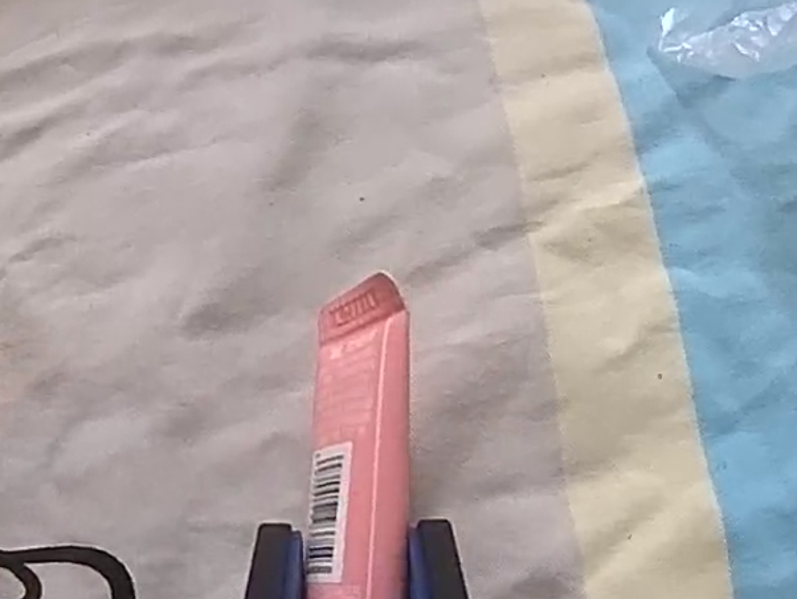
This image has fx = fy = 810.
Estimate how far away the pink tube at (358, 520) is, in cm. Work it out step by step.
True span ≈ 1.5 cm
Endpoints: (309, 519), (407, 522)
Span in pixels = √((407 − 309)² + (522 − 519)²) = 98 px
Distance from the camera = focal length × true span ÷ span in pixels = 810 × 1.5 ÷ 98 = 12.4 cm
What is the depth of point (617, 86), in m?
0.166
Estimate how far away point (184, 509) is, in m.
0.143
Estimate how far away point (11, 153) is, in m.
0.181
